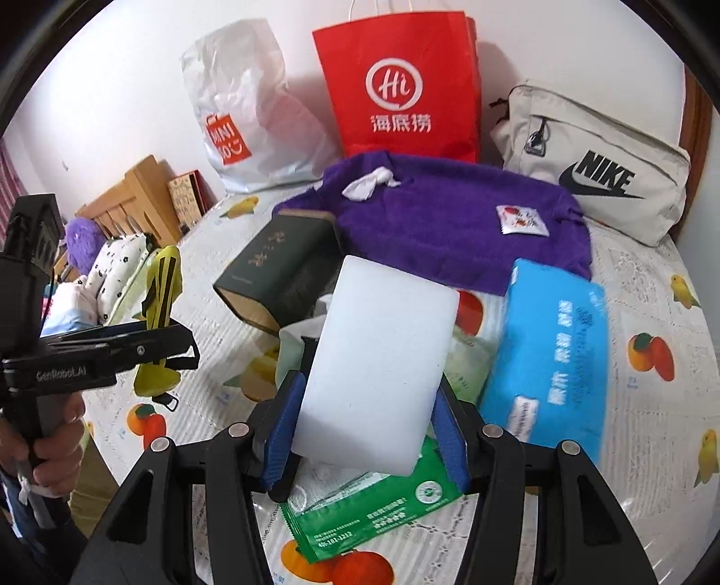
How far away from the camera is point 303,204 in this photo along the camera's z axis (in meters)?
0.33

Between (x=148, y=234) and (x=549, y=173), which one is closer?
(x=549, y=173)

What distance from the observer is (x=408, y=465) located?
95 millimetres

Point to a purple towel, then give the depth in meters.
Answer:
[450,224], 0.317 meters

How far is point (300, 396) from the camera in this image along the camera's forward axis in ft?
0.33

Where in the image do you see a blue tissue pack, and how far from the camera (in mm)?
(554, 352), 144 mm

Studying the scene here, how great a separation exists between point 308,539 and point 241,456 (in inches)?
5.76

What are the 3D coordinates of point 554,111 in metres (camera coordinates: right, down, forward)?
(0.263, -0.271, 0.246)

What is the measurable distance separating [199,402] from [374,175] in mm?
376

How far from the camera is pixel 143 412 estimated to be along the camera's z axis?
0.739 feet

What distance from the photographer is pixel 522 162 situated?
0.32m

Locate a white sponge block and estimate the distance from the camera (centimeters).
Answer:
[378,361], 10.2 centimeters

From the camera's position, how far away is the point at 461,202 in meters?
0.35

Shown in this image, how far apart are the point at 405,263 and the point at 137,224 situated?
4.157ft

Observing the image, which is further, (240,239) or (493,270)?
(240,239)

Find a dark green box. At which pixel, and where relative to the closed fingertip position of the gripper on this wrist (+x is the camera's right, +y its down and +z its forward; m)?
[278, 266], offset (-0.077, -0.071, 0.102)

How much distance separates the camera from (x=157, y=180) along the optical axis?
2.206ft

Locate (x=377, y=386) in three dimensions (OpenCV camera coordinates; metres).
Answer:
(0.004, 0.030, 0.099)

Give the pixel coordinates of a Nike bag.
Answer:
(598, 171)

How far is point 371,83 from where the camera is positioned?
0.31 m

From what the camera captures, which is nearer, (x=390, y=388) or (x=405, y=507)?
(x=390, y=388)

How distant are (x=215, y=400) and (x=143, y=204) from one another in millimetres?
927

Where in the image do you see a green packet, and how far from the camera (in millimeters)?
(373, 505), 151 millimeters
